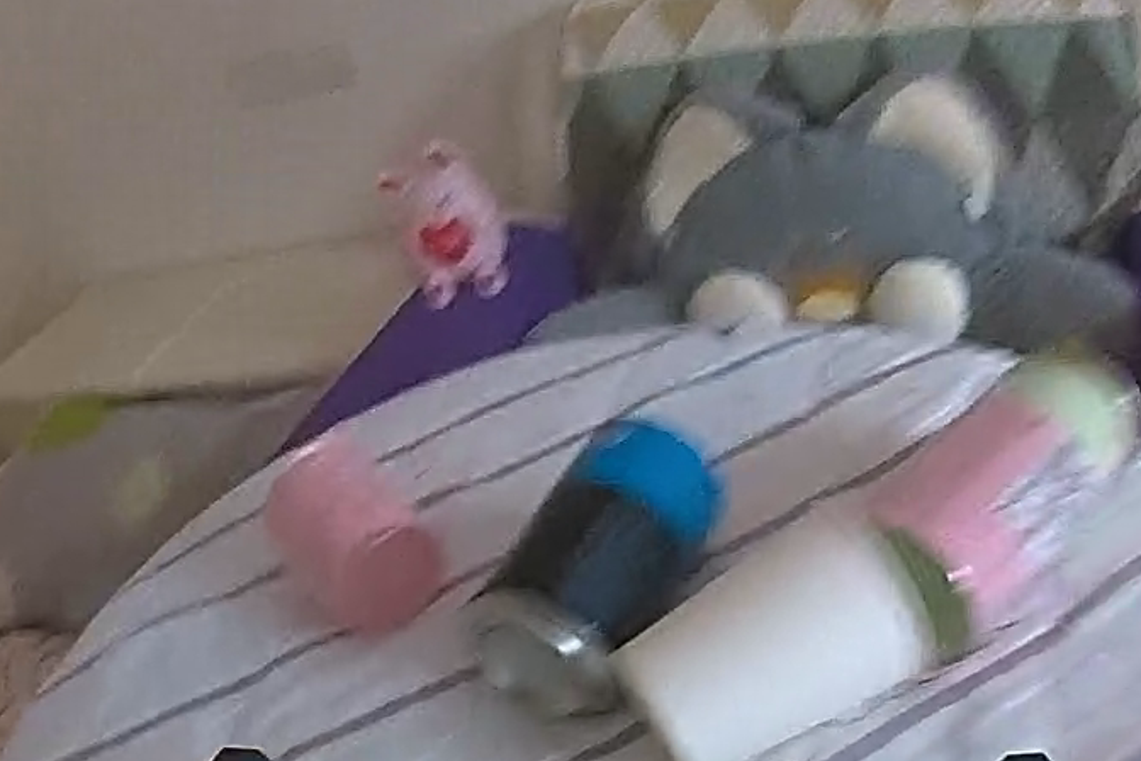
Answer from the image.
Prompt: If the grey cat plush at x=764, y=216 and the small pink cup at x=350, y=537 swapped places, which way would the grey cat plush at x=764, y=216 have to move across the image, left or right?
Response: left

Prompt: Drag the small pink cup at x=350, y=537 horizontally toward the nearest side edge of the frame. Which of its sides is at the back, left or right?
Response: right

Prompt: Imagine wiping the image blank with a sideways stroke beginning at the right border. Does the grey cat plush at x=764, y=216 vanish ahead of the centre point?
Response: yes

